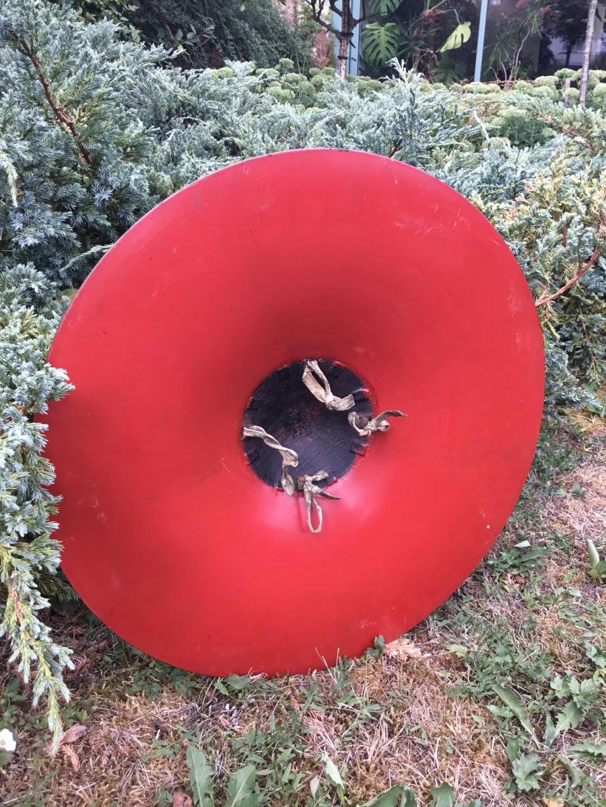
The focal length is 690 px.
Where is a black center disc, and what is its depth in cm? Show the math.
Location: (304, 423)
Edge pixels: (247, 455), (367, 389)
Apparent size = √((367 - 247)² + (455 - 389)²) = 137 px
Actual size ≈ 22.1 cm
Distance from the camera = focal length · actual size / apparent size = 690 · 22.1 / 137 = 111.3 cm
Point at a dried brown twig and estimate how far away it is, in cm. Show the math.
Location: (51, 98)
Edge pixels: (15, 32), (89, 163)
Apparent size = √((89 - 15)² + (163 - 32)²) = 150 px
Actual size ≈ 26.5 cm
Distance from the camera = focal length · actual size / apparent size = 690 · 26.5 / 150 = 121.9 cm
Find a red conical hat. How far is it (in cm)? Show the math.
Location: (205, 372)
Edge pixels: (140, 646), (439, 182)
Apparent size = √((439 - 140)² + (646 - 182)²) = 552 px
Actual size ≈ 81.1 cm
Distance from the camera = focal length · actual size / apparent size = 690 · 81.1 / 552 = 101.4 cm
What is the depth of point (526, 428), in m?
1.161
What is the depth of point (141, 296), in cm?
90.2
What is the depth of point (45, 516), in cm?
89.2
